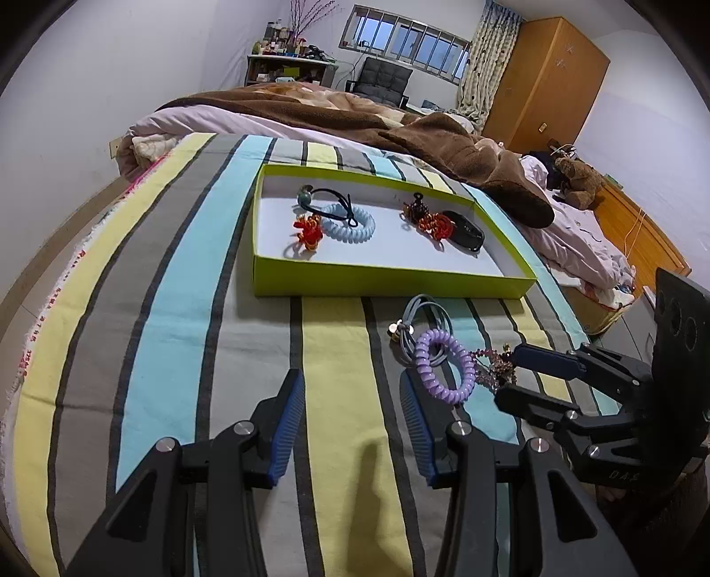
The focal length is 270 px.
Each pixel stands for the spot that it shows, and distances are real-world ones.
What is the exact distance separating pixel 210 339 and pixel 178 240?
0.10m

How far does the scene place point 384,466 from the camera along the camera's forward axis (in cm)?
12.7

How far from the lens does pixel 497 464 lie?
0.06 m

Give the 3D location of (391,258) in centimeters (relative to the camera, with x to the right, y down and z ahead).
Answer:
(3.6, -4.2, 23.9)

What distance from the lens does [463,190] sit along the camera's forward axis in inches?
17.98

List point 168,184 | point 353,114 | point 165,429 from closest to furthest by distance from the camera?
1. point 165,429
2. point 168,184
3. point 353,114

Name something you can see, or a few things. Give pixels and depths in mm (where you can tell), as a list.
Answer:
- brown blanket (400,129): 687 mm
- light blue spiral hair tie (358,235)
- grey-blue cord tie (426,320)
- lime green tray (391,282): 193 mm
- purple spiral hair tie (444,366)
- pink beaded bracelet (493,369)

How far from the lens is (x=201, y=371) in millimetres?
133

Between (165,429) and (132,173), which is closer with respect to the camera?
(165,429)

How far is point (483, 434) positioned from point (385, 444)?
76mm

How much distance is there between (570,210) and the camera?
106.3 cm

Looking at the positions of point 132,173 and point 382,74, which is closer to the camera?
point 132,173

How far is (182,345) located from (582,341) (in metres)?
0.42

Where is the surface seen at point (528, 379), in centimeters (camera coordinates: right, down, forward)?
(15.4, 6.4, 19.5)

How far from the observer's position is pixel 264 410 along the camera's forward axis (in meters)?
0.09

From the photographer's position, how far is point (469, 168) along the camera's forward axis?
24.37 inches

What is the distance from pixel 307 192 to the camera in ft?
0.82

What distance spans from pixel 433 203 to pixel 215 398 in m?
0.32
